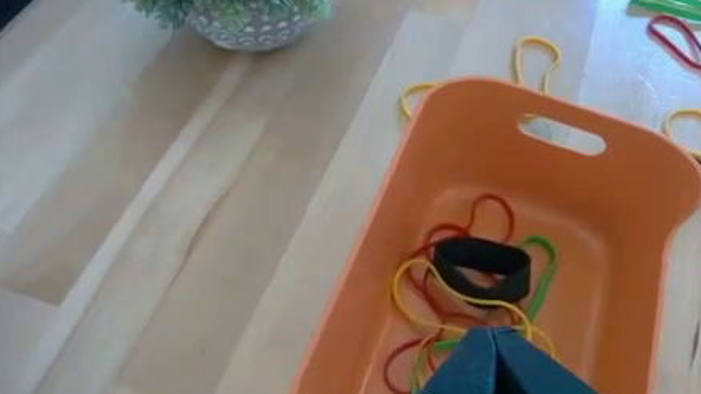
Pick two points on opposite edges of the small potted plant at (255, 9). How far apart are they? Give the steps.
Real size ≈ 10.3 cm
Edges: (140, 9), (328, 9)
Size in the image = 328 − 140 = 188 px
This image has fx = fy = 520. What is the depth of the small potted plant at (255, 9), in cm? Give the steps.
Distance from the camera = focal length × real size ÷ size in the image = 520 × 10.3 ÷ 188 = 28.5 cm
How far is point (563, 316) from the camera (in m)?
0.289
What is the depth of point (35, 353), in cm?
24.9
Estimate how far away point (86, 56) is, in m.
0.336
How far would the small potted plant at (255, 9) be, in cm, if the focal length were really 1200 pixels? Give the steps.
Distance from the camera = focal length × real size ÷ size in the image = 1200 × 10.3 ÷ 188 = 65.7 cm
